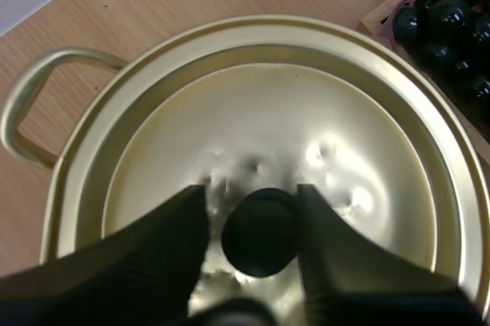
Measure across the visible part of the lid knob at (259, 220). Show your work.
Actual span ≈ 2.8 cm
Edge pixels: (259, 189), (259, 277)
Span in pixels = 277 − 189 = 88 px
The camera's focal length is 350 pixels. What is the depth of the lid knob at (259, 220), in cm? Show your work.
Depth = focal length × actual span ÷ span in pixels = 350 × 2.8 ÷ 88 = 11.1 cm
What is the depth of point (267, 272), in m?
0.106
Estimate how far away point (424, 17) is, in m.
0.175
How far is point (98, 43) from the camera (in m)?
0.224
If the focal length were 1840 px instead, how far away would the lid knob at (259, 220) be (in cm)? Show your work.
Depth = focal length × actual span ÷ span in pixels = 1840 × 2.8 ÷ 88 = 58.5 cm
